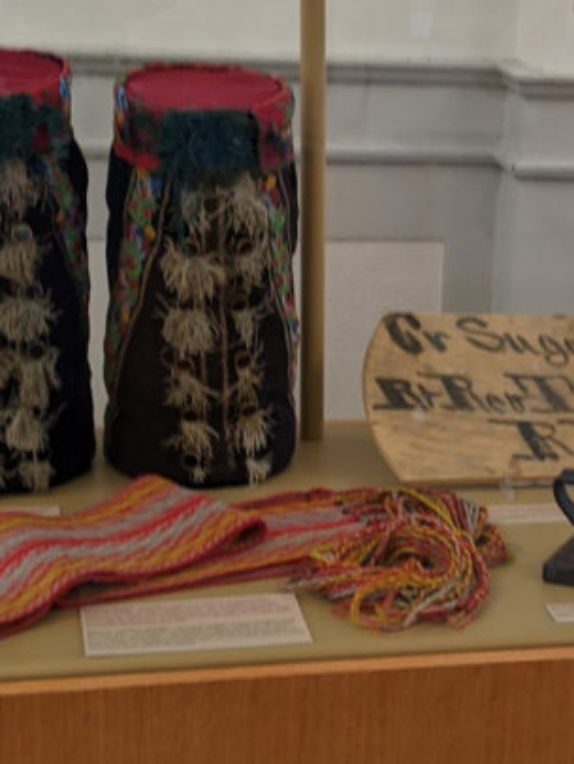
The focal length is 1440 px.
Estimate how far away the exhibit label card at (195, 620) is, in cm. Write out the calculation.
Edges: (81, 630), (304, 617)
Actual span ~ 14.4 cm
Apparent span = sqrt((304 - 81)**2 + (630 - 617)**2) = 223 px
Depth = focal length * actual span / apparent span = 1440 * 14.4 / 223 = 93.0 cm
